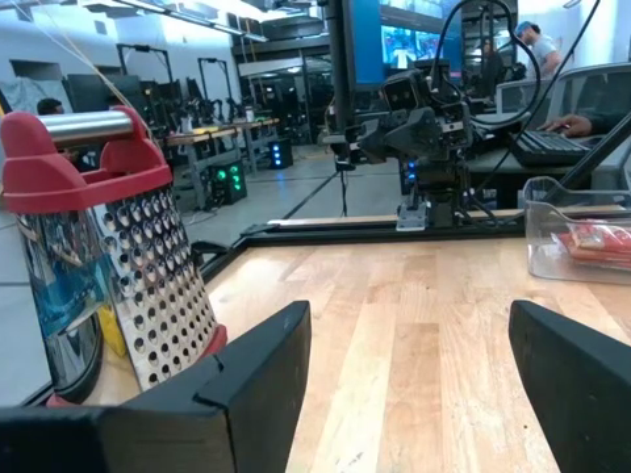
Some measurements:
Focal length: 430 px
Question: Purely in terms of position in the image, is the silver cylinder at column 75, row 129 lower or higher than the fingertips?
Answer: The silver cylinder at column 75, row 129 is higher in the image.

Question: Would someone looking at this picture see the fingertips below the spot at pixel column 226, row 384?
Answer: No.

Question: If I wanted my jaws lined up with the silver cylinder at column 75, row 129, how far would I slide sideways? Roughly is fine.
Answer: The off-center distance of the silver cylinder at column 75, row 129 from the gripper centerline is 24 cm to the left.

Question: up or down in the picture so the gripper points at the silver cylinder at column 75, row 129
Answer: As shown by the wrist cam, the gripper reaches the silver cylinder at column 75, row 129 in aim by moving up.

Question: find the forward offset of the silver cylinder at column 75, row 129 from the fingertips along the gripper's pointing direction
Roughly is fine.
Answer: To be level with the silver cylinder at column 75, row 129, the gripper must still advance 24 cm.

